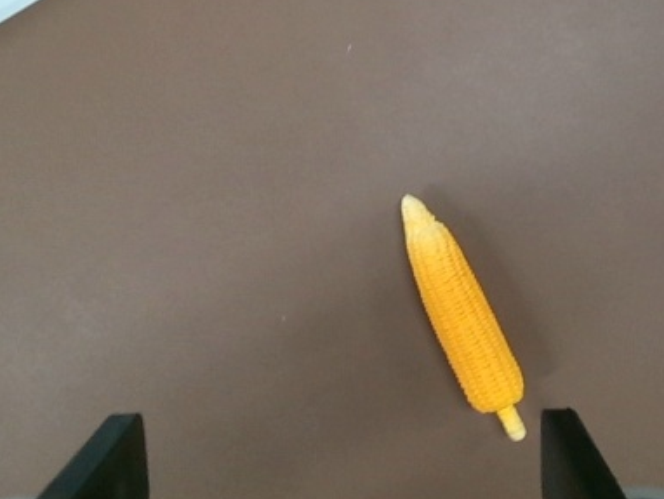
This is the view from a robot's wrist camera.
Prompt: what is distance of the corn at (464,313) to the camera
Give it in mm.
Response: 515 mm.

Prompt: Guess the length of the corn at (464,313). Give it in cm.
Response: 21.7 cm.

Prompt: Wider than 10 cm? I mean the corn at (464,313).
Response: No.

